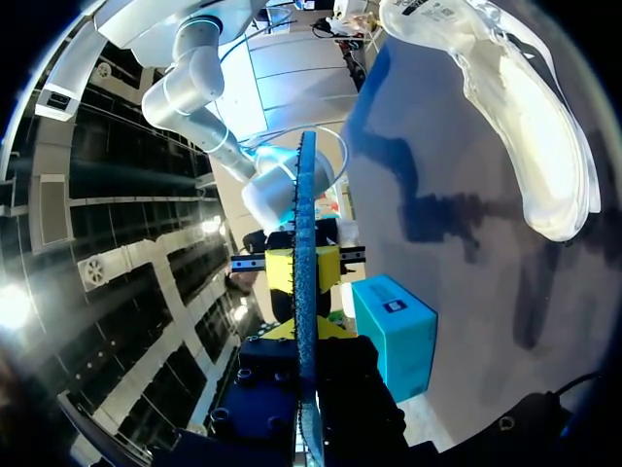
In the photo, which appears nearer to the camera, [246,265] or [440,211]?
[246,265]

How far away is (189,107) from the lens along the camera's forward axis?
302 mm

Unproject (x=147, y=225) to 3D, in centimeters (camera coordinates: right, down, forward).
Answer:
(-403.3, -32.6, 394.3)

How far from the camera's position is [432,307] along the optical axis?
0.409 meters

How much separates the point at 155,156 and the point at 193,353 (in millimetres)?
5636

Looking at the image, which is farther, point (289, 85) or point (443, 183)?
point (289, 85)

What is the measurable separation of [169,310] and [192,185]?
3.814m

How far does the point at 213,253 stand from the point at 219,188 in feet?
16.176

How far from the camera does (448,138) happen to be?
0.252 metres

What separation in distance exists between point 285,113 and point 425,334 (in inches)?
88.27

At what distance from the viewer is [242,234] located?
92.57 inches

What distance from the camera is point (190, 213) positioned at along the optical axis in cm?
550.0

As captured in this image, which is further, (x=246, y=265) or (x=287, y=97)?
(x=287, y=97)

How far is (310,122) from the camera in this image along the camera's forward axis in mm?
1952

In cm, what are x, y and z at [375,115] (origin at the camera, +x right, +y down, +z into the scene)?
(19.0, -35.1, 49.0)

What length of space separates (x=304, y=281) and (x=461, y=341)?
16.70 inches

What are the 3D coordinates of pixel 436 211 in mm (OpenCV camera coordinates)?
(252, -53, 348)

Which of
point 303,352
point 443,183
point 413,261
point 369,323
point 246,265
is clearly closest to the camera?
point 303,352

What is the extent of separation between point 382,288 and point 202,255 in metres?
6.405

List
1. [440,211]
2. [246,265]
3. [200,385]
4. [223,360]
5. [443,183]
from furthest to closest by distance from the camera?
1. [223,360]
2. [200,385]
3. [440,211]
4. [443,183]
5. [246,265]

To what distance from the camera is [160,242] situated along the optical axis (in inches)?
170.34

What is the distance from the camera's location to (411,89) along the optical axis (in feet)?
0.951

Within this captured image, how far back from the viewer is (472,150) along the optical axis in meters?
0.207
